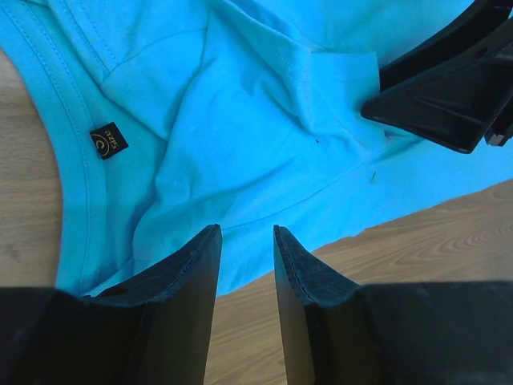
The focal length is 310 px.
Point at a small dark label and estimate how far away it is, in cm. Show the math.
Pixel: (109, 142)
Edges: (95, 147), (121, 134)
Span in pixels = √((121 - 95)² + (147 - 134)²) = 29 px
Real span ≈ 1.5 cm
Distance from the camera = focal length · real span / span in pixels = 310 · 1.5 / 29 = 16.0 cm
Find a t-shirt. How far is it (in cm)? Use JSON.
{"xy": [234, 98], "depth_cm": 20.0}
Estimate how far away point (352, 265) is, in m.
0.321
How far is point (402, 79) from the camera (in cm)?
24.1
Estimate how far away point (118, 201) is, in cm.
18.2
